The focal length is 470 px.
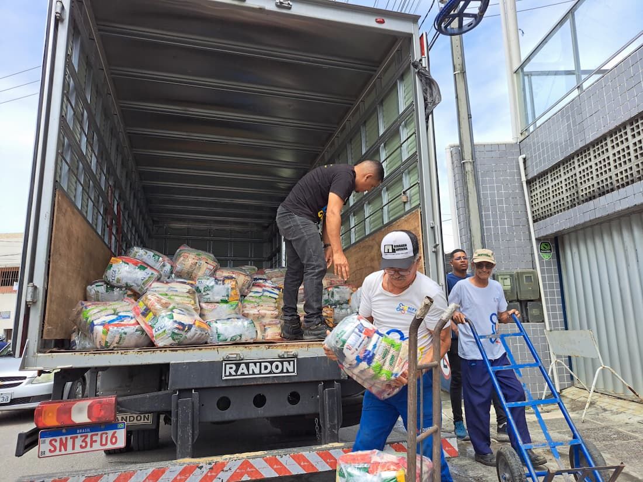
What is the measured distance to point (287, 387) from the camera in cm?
280

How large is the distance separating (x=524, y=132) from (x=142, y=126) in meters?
5.23

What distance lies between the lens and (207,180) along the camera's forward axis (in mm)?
7000

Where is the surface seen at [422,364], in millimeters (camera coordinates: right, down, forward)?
(362, 442, 1694)

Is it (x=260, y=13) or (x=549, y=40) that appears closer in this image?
(x=260, y=13)

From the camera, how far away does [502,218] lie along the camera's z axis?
6.62 meters

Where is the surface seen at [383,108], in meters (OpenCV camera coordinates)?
(0.62, -1.33, 4.76)

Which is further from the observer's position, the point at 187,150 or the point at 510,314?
the point at 187,150

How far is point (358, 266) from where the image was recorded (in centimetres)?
512

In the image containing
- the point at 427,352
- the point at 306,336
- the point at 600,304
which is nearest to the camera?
the point at 427,352

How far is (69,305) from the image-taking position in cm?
323

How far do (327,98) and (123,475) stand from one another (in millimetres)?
4166

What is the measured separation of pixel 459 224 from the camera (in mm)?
7074

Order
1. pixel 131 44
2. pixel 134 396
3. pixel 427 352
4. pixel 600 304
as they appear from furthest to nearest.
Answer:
pixel 600 304
pixel 131 44
pixel 134 396
pixel 427 352

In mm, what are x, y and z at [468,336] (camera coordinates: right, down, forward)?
(1109, 718, 3578)

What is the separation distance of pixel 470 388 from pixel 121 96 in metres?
4.50

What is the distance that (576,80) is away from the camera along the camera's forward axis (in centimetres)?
579

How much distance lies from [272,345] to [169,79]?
10.7 ft

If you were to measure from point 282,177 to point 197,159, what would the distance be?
1.27 metres

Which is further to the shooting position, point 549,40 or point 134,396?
point 549,40

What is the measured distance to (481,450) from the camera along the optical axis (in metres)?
3.43

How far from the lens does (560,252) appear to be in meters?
6.34

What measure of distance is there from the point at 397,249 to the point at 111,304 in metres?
2.17
